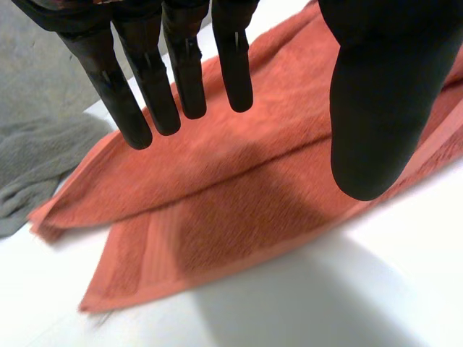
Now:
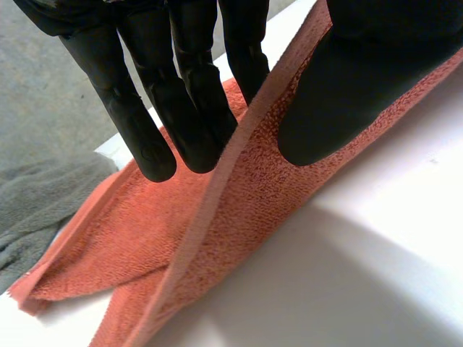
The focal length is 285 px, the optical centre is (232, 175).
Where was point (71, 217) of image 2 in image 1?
[72, 171]
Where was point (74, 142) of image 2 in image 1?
[63, 102]
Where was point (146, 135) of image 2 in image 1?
moved
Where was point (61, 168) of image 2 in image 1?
[58, 127]
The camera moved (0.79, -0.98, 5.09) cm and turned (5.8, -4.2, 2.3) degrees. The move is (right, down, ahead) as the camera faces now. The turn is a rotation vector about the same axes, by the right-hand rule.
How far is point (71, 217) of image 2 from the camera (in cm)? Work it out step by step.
In image 1: (72, 171)
Lens distortion: small
Corrected for the turn = (72, 171) rotated by (-5.8, 4.2, -2.3) degrees = (98, 205)
Shift in x = 98 − 71 = 27 px
Pixels from centre = 98 − 232 = -134 px
Depth = (focal length × move right − pixels from centre × move ahead) / shift = (285 × 0.79 − (-134) × 5.09) / 27 = (225.15 − (-682.06)) / 27 = 907.21 / 27 = 33.6 cm
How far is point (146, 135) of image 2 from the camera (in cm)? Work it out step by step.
In image 1: it moved, so can't triangulate
Depth by eye ≈ 12.2 cm
